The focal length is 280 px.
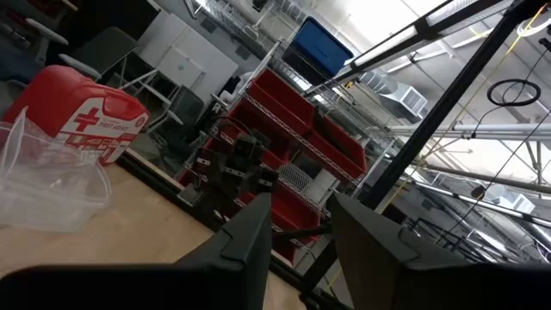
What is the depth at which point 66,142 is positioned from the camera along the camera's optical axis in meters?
0.481

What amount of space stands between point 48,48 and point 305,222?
2.524 meters

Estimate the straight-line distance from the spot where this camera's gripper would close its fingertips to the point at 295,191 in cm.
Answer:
217.9

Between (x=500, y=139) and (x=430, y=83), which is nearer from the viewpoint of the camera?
(x=500, y=139)

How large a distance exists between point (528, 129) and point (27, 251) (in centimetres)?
390.2

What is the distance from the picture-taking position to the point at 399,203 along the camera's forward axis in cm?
482.0

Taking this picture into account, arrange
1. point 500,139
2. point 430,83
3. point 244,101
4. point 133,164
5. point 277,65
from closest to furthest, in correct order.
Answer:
point 133,164 < point 244,101 < point 277,65 < point 500,139 < point 430,83

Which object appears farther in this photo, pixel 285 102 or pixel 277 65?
pixel 277 65

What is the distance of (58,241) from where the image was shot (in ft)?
1.188

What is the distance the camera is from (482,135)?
3388 mm

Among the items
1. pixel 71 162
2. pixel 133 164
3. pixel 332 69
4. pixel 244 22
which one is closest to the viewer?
pixel 71 162

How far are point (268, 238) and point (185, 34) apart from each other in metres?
5.169

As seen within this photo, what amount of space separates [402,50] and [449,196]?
381.0cm

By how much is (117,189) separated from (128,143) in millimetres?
124

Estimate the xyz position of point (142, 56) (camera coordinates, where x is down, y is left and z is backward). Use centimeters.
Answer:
(-166.2, 221.5, -454.8)

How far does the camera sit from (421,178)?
4.873m

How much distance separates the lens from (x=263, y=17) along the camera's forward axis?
14.504 ft

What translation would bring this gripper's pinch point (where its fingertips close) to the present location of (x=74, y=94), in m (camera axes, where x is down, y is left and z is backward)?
(-0.121, 0.337, -0.336)

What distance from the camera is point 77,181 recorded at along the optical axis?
42.8 centimetres

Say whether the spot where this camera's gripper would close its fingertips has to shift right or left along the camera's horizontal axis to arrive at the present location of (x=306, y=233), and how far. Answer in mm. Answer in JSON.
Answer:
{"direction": "right", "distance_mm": 72}

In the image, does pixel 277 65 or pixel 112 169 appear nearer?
pixel 112 169

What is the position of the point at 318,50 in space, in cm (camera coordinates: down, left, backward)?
(-73.7, -28.0, -191.2)

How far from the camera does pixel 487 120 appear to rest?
11.148ft

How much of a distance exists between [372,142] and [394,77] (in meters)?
1.022

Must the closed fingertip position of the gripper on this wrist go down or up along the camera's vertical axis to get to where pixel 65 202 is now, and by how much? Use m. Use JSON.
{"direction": "down", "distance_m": 0.040}

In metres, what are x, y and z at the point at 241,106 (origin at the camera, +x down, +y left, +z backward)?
(-0.393, 0.275, -2.143)

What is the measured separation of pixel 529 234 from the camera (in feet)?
12.476
